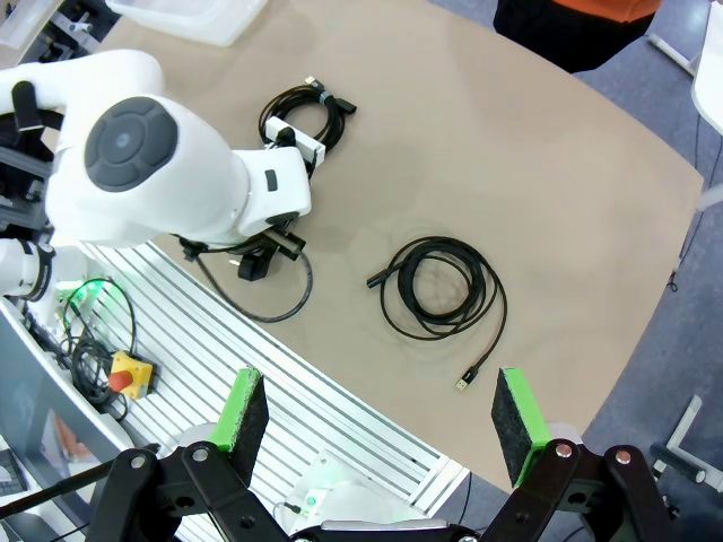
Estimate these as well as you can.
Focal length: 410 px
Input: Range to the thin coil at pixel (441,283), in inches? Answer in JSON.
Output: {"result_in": 21.6}
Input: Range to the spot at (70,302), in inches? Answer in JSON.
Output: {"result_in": 29.2}
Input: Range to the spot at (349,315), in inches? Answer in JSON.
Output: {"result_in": 22.2}
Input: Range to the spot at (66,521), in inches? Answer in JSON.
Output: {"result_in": 28.0}
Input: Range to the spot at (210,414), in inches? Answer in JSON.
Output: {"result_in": 28.9}
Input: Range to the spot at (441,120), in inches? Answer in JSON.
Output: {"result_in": 22.3}
